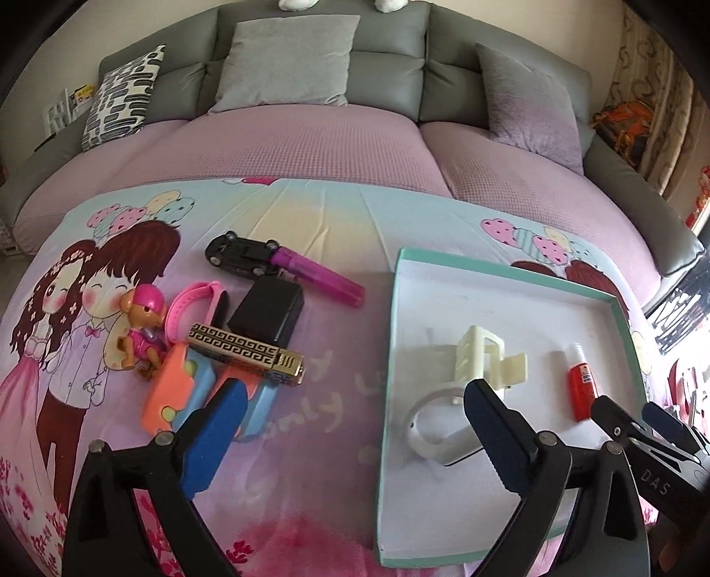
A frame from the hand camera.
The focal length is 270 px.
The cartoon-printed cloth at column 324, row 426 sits 16.8 cm from the camera.
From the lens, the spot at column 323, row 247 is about 25.8 cm away.
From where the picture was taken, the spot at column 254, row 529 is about 12.0 cm away.
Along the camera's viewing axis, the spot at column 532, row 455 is 6.0 cm out.
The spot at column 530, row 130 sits 55.3 cm from the camera.
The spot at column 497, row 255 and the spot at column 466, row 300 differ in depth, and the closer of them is the spot at column 466, row 300.
